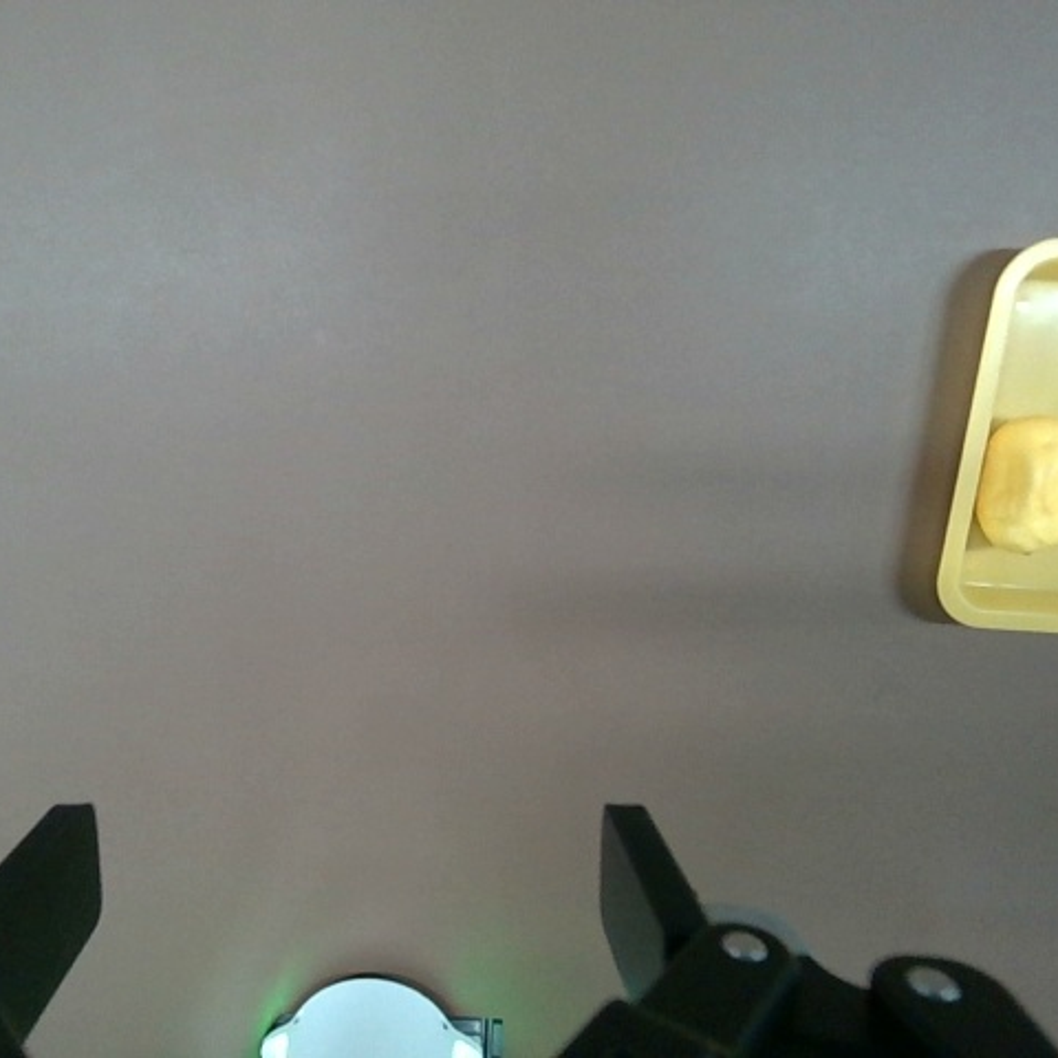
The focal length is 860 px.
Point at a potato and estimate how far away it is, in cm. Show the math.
Pixel: (1034, 483)
Edges: (1020, 552), (1050, 418)
Apparent size = √((1050 - 1020)² + (552 - 418)²) = 137 px
True size ≈ 9.2 cm
Depth = focal length × true size / apparent size = 860 × 9.2 / 137 = 57.8 cm
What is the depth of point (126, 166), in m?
0.59
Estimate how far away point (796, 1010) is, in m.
0.10
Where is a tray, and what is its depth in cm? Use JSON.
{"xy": [981, 422], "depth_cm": 58.2}
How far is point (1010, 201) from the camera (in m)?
0.56
